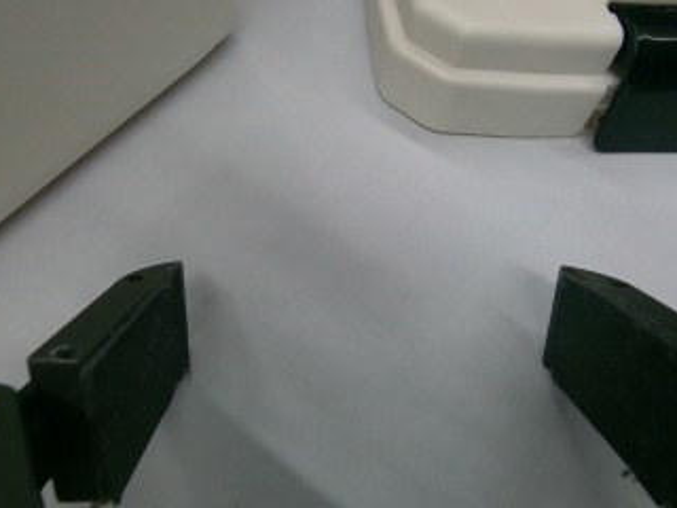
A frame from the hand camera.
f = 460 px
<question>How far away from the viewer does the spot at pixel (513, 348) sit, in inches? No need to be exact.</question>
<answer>4 inches</answer>
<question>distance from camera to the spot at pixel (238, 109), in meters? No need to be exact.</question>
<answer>0.14 meters</answer>
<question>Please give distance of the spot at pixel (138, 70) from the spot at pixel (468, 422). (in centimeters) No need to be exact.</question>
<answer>12 centimeters</answer>
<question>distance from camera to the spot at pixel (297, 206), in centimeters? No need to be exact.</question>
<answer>12 centimeters</answer>
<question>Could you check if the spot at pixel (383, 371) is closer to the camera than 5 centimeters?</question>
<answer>no</answer>
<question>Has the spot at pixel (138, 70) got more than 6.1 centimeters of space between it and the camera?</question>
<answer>yes</answer>
